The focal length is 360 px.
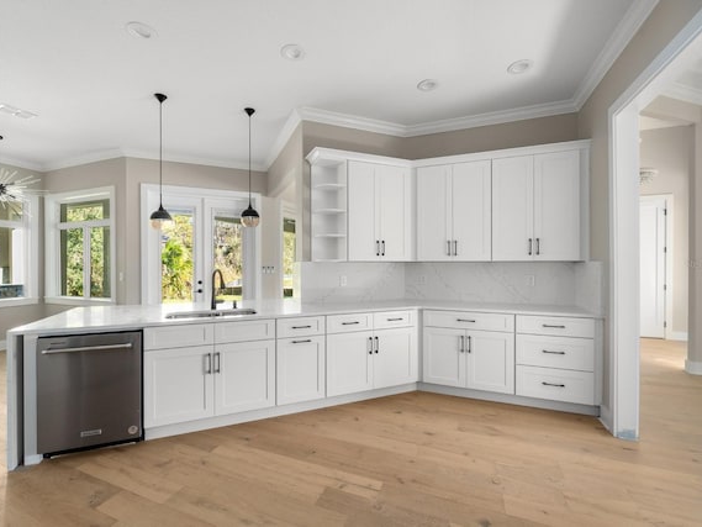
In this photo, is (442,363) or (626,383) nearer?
(626,383)

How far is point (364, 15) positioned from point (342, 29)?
0.20 m

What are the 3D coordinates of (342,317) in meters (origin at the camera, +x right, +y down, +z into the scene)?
(-0.08, 0.49, 3.31)

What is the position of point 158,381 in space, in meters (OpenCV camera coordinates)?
(-1.40, 0.86, 2.60)

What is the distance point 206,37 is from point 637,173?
3253mm

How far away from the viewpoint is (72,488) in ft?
6.69

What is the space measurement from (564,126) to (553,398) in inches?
102

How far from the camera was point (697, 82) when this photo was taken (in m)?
3.85

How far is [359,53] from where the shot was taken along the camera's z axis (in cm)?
280

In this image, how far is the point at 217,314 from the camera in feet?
10.0

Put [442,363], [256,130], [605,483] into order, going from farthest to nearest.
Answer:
[256,130] → [442,363] → [605,483]

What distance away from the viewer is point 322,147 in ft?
12.3

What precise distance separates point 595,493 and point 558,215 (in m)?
2.25

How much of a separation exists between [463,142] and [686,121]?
8.57 ft

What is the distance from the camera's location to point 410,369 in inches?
142

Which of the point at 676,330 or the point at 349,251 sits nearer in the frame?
the point at 349,251

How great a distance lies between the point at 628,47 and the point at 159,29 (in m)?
3.19

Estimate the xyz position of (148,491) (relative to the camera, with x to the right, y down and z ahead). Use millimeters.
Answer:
(-1147, 1292, 2022)

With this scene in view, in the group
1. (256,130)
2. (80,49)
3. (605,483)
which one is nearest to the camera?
(605,483)

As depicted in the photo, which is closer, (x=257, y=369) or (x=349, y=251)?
(x=257, y=369)

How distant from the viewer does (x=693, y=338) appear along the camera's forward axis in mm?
4381

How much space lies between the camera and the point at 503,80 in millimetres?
3253

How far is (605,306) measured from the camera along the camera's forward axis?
3.01m
